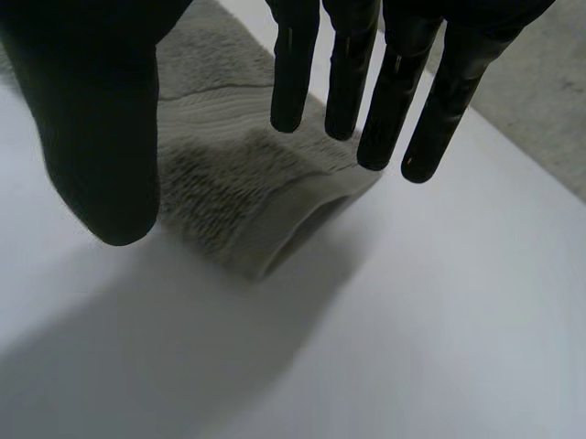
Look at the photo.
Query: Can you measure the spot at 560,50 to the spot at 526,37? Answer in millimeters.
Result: approx. 48 millimeters
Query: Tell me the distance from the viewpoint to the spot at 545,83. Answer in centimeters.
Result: approx. 52 centimeters
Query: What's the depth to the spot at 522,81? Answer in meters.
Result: approx. 0.53 meters
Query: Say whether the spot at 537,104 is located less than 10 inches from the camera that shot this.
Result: no
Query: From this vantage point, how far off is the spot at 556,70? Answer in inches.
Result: approx. 20 inches
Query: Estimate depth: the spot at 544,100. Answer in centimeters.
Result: approx. 52 centimeters
